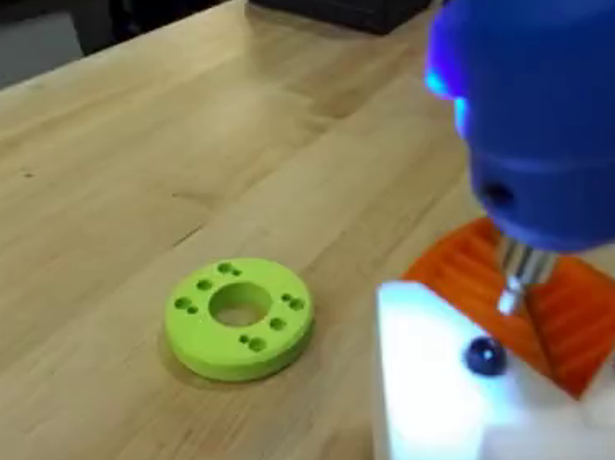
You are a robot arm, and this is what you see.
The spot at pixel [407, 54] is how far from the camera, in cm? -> Roughly 72.9 cm.
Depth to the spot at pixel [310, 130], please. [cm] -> I'd estimate 58.0 cm.
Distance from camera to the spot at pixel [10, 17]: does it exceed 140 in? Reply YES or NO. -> NO.
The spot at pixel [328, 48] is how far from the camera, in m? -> Looks like 0.738 m.
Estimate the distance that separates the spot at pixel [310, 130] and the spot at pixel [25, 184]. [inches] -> Estimated: 9.9 in.
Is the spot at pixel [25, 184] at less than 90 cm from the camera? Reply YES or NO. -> YES.
